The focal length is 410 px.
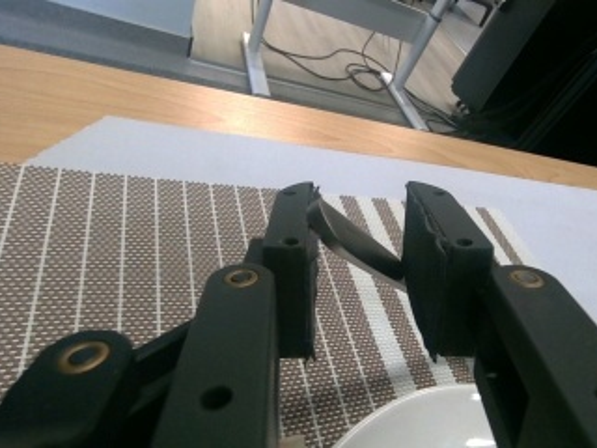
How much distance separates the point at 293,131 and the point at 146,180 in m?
0.138

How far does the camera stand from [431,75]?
2.442 m

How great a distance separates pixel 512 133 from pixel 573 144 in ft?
1.030

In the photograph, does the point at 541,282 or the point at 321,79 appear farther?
the point at 321,79

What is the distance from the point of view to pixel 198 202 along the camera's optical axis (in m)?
0.197

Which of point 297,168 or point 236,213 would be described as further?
point 297,168

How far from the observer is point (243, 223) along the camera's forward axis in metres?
0.198

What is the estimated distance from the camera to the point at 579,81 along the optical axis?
1307 mm

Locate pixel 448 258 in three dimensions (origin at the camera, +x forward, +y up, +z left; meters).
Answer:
(0.078, -0.007, -0.030)

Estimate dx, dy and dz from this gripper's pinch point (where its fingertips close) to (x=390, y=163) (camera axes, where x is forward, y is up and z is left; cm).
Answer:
(17.7, 3.8, -5.2)

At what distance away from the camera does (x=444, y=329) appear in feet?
0.272

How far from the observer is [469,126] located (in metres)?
1.906

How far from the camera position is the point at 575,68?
4.493ft

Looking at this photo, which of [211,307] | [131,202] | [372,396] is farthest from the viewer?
[131,202]

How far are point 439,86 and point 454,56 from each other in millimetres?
750

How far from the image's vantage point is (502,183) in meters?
0.323

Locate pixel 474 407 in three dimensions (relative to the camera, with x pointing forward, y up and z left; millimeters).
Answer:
(150, -71, -68)

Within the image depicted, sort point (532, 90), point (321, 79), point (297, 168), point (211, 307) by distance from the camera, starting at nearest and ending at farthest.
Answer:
point (211, 307) < point (297, 168) < point (532, 90) < point (321, 79)

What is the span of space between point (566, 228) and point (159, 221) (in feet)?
1.005

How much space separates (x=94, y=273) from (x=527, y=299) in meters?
0.146

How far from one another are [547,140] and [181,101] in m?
1.578

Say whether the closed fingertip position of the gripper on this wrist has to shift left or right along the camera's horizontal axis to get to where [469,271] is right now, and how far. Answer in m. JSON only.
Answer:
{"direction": "right", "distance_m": 0.020}

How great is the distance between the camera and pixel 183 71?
151.2cm

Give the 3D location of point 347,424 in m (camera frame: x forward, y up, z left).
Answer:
(0.147, -0.074, -0.018)

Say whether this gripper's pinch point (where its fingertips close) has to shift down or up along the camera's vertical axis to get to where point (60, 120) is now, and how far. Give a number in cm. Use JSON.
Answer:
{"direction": "up", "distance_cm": 5.2}

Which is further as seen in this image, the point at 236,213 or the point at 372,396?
the point at 236,213

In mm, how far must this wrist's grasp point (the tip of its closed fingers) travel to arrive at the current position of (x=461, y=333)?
42
